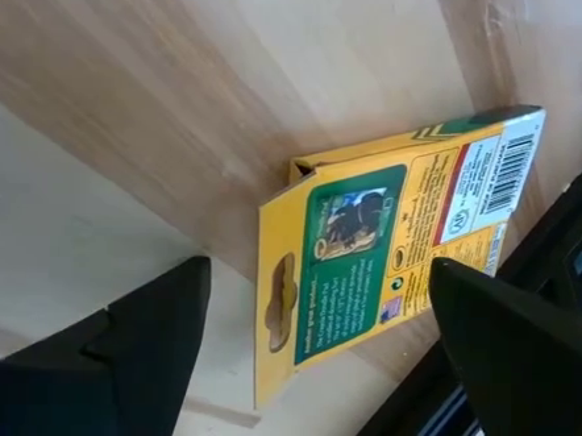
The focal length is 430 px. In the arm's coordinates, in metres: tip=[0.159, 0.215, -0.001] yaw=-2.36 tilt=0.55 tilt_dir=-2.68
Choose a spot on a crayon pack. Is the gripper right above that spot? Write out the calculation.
Crayon pack: pixel (385, 244)
Spot straight below the gripper: (308, 261)
Gap right in the image ~ 0.028 m
Gap up in the image ~ -0.006 m, after correcting for the viewing angle (in raw pixels, the point is above the landing spot)
Image right, in the arm's axes = (cos(yaw), sin(yaw)) = (cos(-2.36), sin(-2.36)) = (-0.710, -0.704)
Image up, in the arm's axes = (-sin(yaw), cos(yaw)) = (0.704, -0.710)
Move = gap right * image right + gap up * image up = 0.028 * (-0.710, -0.704) + (-0.006) * (0.704, -0.710) = (-0.024, -0.015) m
Target = tip + move = (0.159, 0.215) + (-0.024, -0.015) = (0.135, 0.200) m
Distance to move = sqrt((-0.024)**2 + (-0.015)**2) = 0.028 m
Lined up (within 0.02 m)? 0.028 >= 0.02, so no
